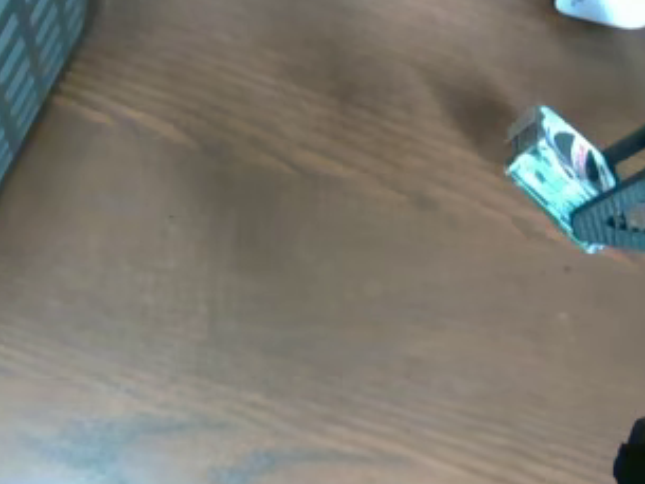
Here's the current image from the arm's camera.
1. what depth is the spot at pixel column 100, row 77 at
I'd say 0.499 m.
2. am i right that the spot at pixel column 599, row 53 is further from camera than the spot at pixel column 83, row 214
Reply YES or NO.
YES
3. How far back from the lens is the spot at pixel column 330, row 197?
It's 0.514 m away.
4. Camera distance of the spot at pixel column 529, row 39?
That's 0.580 m.
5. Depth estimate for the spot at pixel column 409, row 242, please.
Maybe 0.518 m.
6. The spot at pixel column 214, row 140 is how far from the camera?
The depth is 0.506 m.
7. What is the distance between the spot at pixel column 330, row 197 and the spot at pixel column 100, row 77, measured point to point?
That's roughly 0.194 m.
